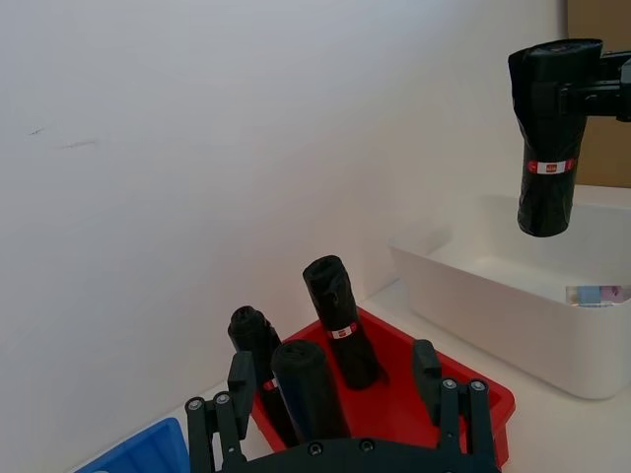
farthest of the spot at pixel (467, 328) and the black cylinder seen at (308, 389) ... The spot at pixel (467, 328).
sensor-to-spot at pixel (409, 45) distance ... 589 millimetres.
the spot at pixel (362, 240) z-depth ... 611 millimetres.
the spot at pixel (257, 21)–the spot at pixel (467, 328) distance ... 451 millimetres.
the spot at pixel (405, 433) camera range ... 382 millimetres.
